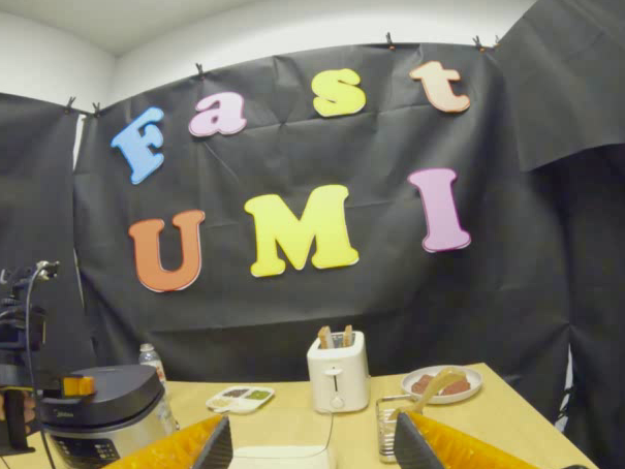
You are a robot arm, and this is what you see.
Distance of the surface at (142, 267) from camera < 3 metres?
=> Yes
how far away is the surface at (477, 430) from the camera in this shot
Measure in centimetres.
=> Around 44.1 centimetres
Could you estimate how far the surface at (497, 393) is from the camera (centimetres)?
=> Around 57.6 centimetres
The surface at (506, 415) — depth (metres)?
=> Around 0.466 metres
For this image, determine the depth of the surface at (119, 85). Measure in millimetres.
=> Around 1337 millimetres
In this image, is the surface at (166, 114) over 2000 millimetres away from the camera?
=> No
